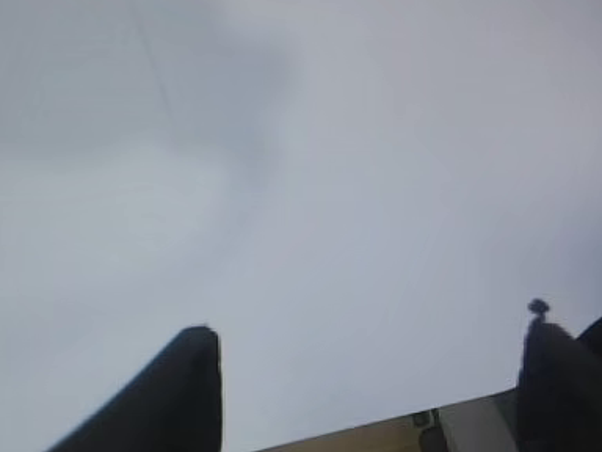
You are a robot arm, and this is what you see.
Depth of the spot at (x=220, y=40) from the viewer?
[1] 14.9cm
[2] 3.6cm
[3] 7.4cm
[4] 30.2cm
4

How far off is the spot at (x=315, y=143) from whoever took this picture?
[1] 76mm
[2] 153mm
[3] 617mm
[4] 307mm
4

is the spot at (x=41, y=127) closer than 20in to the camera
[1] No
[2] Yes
2

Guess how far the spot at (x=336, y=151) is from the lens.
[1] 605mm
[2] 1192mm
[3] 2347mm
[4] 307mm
4

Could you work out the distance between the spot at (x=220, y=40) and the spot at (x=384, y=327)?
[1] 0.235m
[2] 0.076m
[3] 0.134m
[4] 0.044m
3

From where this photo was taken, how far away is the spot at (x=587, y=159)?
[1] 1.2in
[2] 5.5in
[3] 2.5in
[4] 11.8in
4

